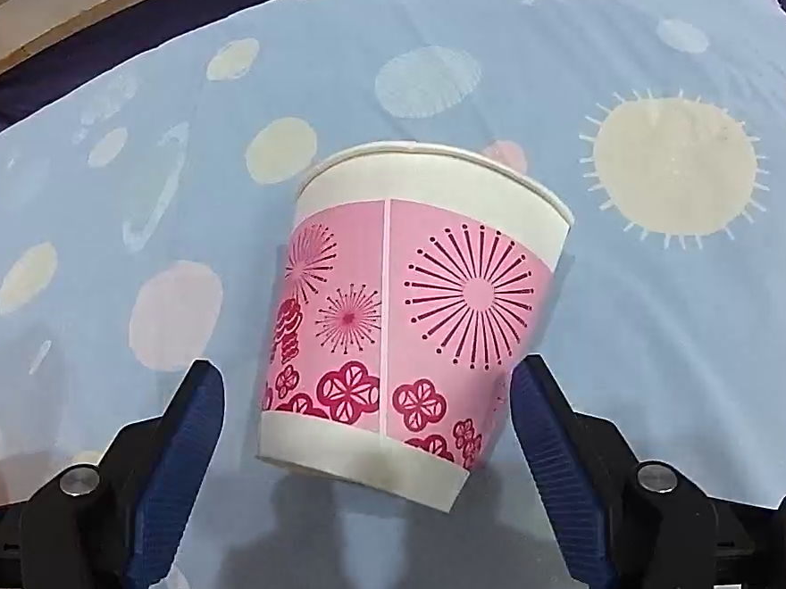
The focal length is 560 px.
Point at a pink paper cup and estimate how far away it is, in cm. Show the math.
Position in the image: (420, 259)
Edge pixels: (359, 482), (452, 148)
Span in the image = √((452 − 359)² + (482 − 148)²) = 347 px
True span ≈ 8.4 cm
Distance = focal length × true span / span in the image = 560 × 8.4 / 347 = 13.6 cm
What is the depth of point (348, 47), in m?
0.26
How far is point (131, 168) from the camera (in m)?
0.27
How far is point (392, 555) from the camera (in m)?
0.13
